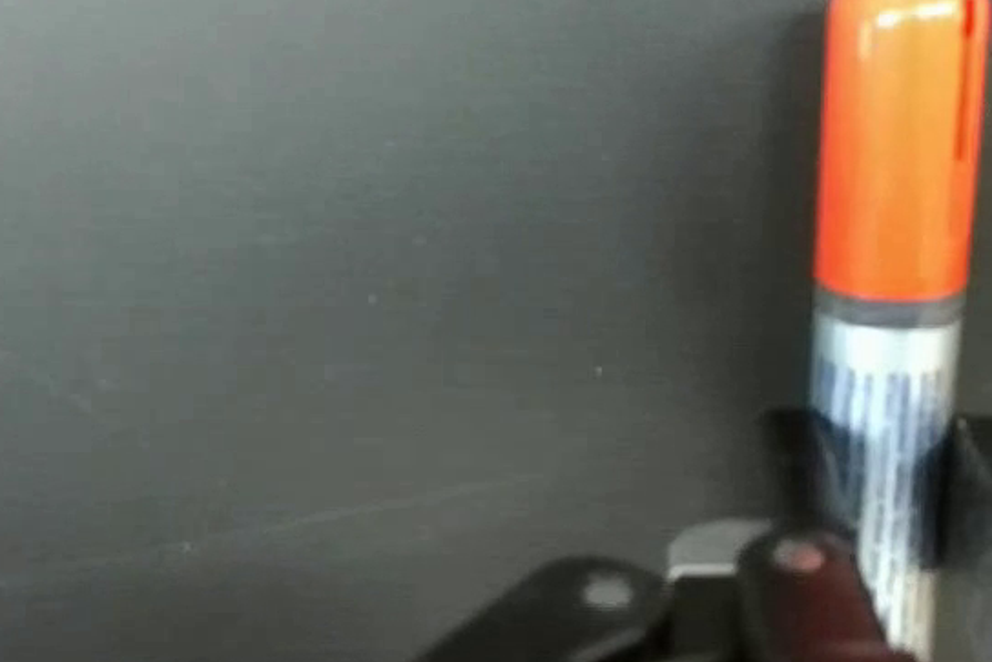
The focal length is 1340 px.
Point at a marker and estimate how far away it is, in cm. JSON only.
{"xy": [909, 6], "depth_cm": 14.8}
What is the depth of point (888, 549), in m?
0.17
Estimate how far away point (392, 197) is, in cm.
17.6
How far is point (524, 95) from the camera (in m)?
0.17
